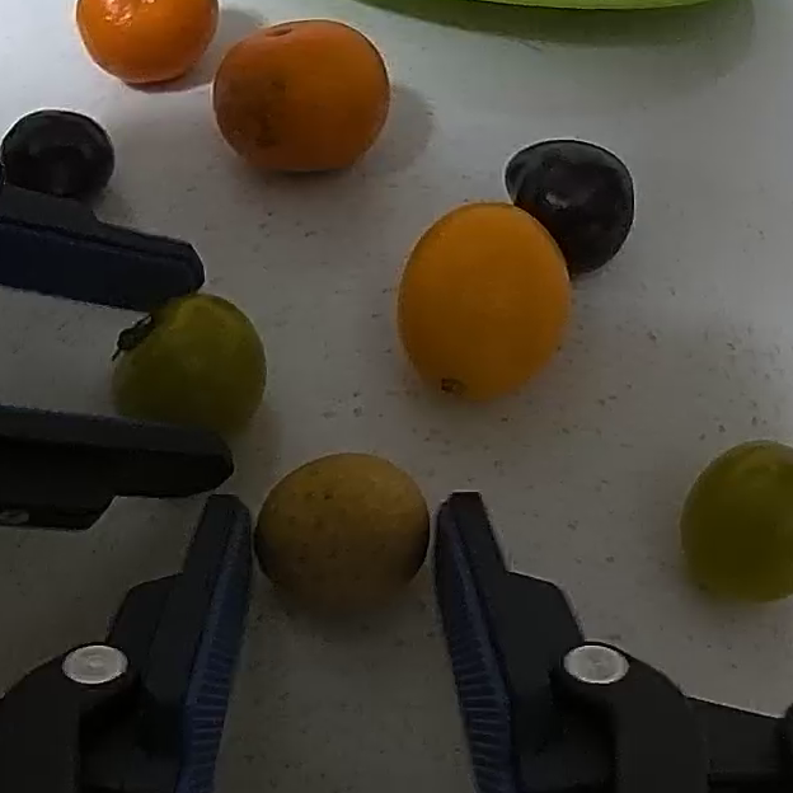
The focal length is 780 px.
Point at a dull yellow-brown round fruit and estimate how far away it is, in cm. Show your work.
Pixel: (341, 529)
Edge pixels: (279, 588), (411, 477)
Span in the image = √((411 − 279)² + (588 − 477)²) = 172 px
True span ≈ 2.6 cm
Depth = focal length × true span ÷ span in the image = 780 × 2.6 ÷ 172 = 11.8 cm
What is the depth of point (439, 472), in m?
0.14
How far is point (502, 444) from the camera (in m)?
0.14
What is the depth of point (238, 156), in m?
0.19
